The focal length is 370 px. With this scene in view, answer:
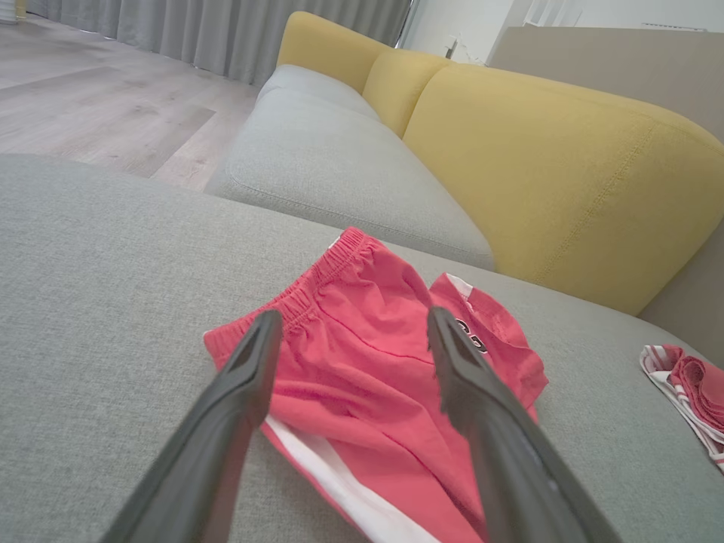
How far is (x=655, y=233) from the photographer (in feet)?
2.155

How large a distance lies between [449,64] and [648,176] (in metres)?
1.131

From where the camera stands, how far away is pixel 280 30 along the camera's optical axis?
3.221m

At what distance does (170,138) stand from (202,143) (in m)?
0.139

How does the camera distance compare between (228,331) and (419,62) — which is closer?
(228,331)

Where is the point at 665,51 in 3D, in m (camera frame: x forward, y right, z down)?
(0.910, 0.748, -0.543)

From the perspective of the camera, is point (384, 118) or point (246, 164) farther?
point (384, 118)

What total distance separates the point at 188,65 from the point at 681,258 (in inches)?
142.45

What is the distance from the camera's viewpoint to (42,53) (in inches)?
79.30

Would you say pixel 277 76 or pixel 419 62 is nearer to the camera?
pixel 419 62

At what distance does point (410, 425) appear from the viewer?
0.202 m

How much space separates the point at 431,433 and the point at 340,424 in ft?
0.167

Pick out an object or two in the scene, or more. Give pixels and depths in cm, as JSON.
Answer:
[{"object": "garment", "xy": [366, 363], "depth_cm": 22.8}]

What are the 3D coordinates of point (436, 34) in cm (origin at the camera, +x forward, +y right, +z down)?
(247.3, 48.7, -156.0)

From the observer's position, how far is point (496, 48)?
5.633ft

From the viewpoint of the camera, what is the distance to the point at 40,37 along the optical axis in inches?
89.97

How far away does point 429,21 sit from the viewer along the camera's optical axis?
2.684 m

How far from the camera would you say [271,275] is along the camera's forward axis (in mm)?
313
